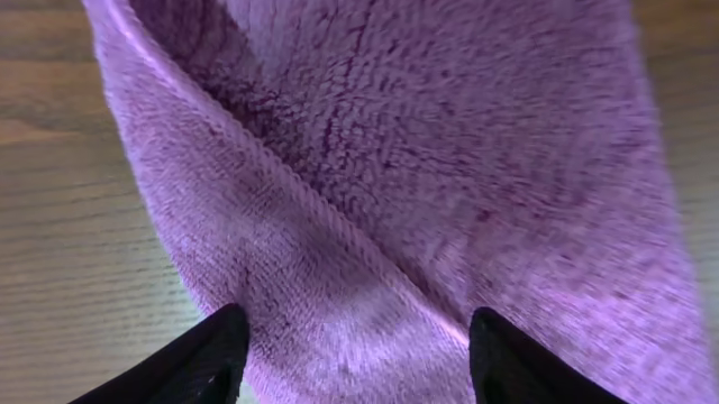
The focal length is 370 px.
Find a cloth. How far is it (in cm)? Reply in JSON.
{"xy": [427, 146], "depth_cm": 11.0}
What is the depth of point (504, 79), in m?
0.106
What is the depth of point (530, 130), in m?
0.109
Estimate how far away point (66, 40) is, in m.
0.105
